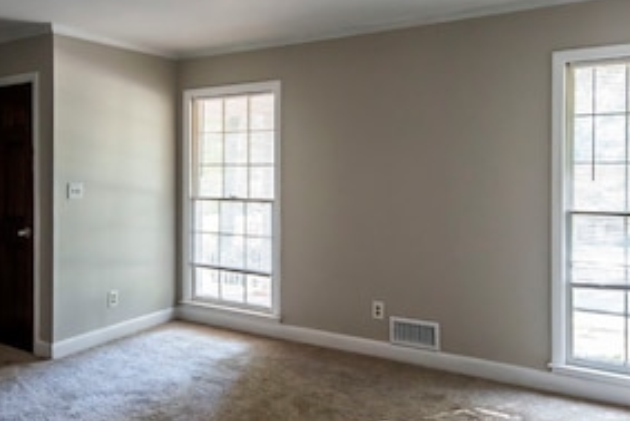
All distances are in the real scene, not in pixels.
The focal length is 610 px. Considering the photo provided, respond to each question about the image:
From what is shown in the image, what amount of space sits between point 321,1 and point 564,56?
1.56 metres

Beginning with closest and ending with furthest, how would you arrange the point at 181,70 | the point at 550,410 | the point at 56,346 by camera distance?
the point at 550,410 < the point at 56,346 < the point at 181,70

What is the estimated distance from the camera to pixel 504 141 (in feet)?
13.7

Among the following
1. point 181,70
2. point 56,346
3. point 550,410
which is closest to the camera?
point 550,410

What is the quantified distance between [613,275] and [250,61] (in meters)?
3.21

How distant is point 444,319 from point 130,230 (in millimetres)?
2670

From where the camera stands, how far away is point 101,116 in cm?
483

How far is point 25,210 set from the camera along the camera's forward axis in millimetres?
4595

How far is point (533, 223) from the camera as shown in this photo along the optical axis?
411 centimetres

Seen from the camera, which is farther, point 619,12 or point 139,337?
point 139,337

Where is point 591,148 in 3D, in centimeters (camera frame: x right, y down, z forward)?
(170, -38, 398)

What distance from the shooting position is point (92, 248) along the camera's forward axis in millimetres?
4772

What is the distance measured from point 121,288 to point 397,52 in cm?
292

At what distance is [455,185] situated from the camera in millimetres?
4377

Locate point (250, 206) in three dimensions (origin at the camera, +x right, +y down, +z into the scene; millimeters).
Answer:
(-588, -34, 5376)

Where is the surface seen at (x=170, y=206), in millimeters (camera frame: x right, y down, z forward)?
(-1362, -37, 5606)

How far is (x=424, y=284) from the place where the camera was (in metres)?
4.52

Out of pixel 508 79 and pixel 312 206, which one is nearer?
pixel 508 79

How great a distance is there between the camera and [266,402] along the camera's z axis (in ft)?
12.2

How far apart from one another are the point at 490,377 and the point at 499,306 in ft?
1.63

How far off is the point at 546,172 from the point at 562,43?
0.81 m

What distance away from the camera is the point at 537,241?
4.09 m
